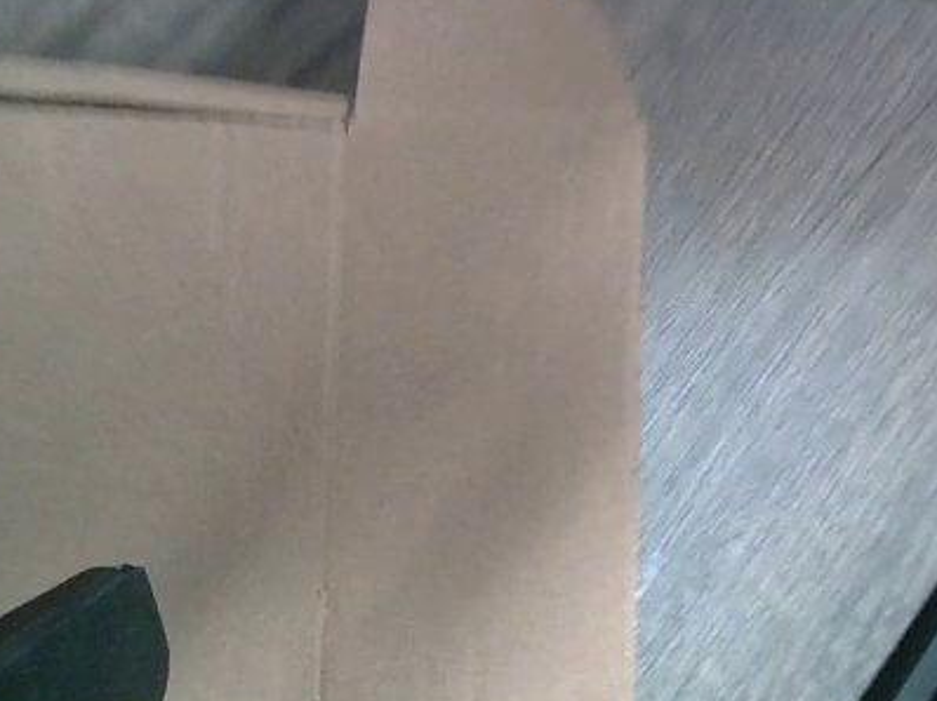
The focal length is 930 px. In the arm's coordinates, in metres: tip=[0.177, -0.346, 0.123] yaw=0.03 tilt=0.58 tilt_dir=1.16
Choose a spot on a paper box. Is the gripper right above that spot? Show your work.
Paper box: pixel (290, 354)
Where the gripper would land: (483, 522)
Offset right in the image ≈ -0.030 m
Offset up in the image ≈ 0.028 m
Image right, in the arm's axes = (cos(yaw), sin(yaw)) = (cos(0.03), sin(0.03)) = (1.000, 0.030)
Image up, in the arm's axes = (-sin(yaw), cos(yaw)) = (-0.030, 1.000)
Move = offset right × image right + offset up × image up = -0.030 × (1.000, 0.030) + 0.028 × (-0.030, 1.000) = (-0.031, 0.027) m
Target = tip + move = (0.177, -0.346) + (-0.031, 0.027) = (0.146, -0.319) m
Distance to move = √((-0.031)² + 0.027²) = 0.041 m
Lined up (within 0.02 m)? 0.041 ≥ 0.02, so no
